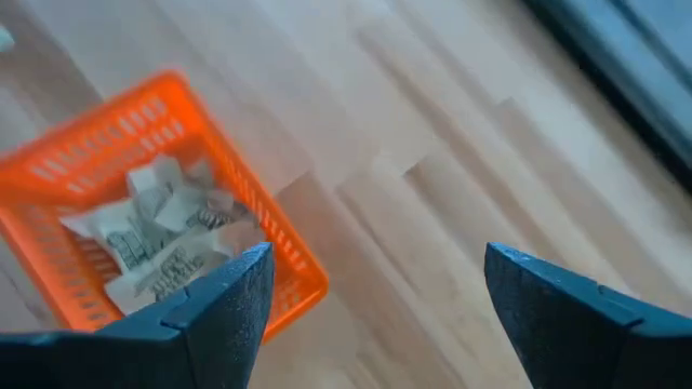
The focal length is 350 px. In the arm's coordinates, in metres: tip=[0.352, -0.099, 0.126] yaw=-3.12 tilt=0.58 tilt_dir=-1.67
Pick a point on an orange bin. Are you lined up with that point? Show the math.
Orange bin: at (63, 173)
Where the gripper would land: (350, 264)
Offset right in the image ~ -0.171 m
Offset up in the image ~ 0.050 m
Image right, in the arm's axes = (cos(yaw), sin(yaw)) = (cos(-3.12), sin(-3.12)) = (-1.000, -0.022)
Image up, in the arm's axes = (-sin(yaw), cos(yaw)) = (0.022, -1.000)
Move = offset right * image right + offset up * image up = -0.171 * (-1.000, -0.022) + 0.050 * (0.022, -1.000) = (0.172, -0.046) m
Goal = tip + move = (0.352, -0.099) + (0.172, -0.046) = (0.524, -0.145) m
Length of the move = sqrt(0.172**2 + (-0.046)**2) = 0.178 m
Lined up (within 0.02 m)? 0.178 >= 0.02, so no
